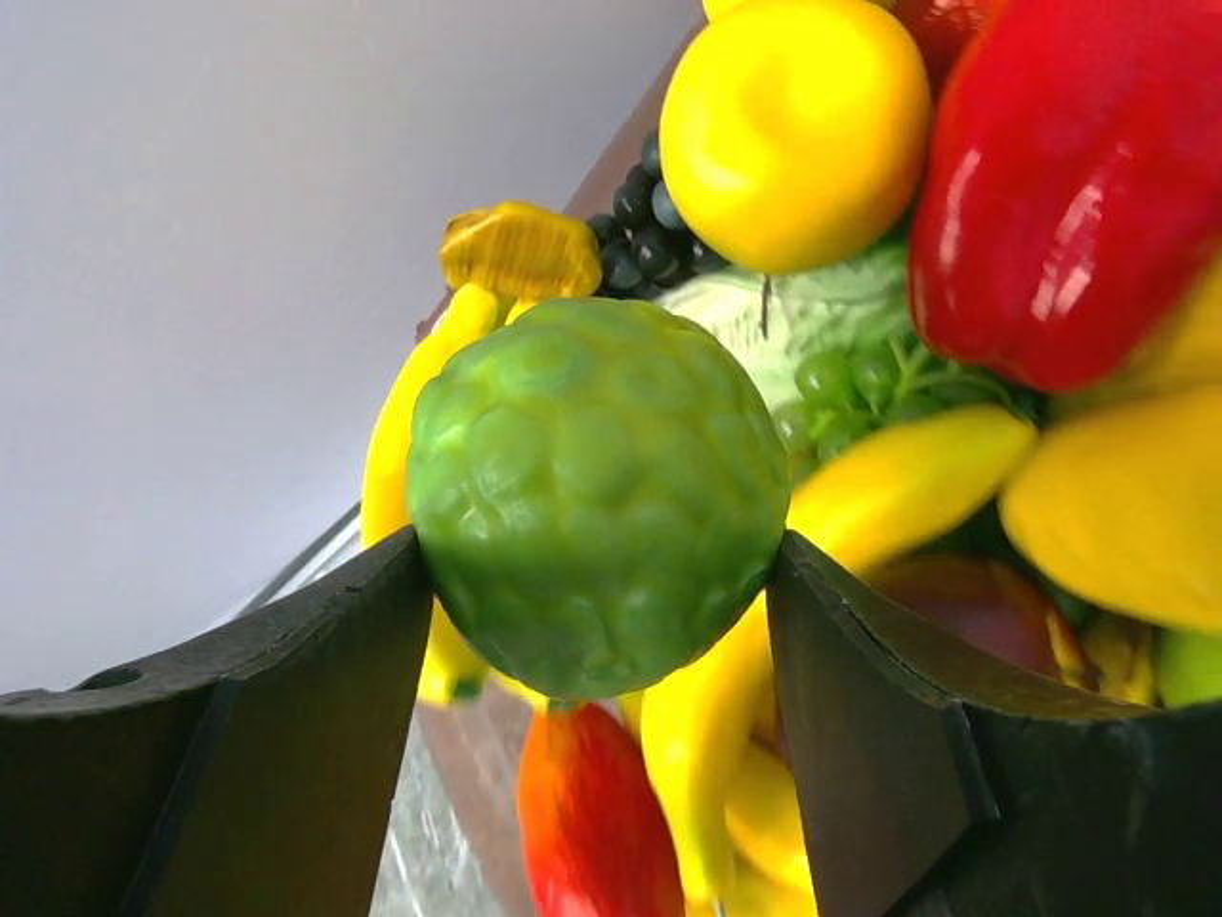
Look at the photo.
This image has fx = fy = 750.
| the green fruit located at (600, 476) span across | 6.5 cm |
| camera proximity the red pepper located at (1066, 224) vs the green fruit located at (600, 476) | the green fruit |
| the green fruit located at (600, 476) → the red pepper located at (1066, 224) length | 11.8 cm |
